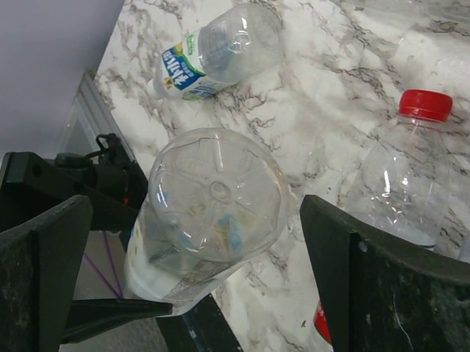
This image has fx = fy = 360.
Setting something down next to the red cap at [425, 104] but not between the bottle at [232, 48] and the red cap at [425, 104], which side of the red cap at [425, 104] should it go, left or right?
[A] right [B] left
A
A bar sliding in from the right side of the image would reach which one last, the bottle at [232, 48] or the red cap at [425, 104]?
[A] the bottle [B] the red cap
A
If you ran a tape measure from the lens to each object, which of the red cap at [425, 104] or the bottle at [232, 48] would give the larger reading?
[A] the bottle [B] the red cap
A
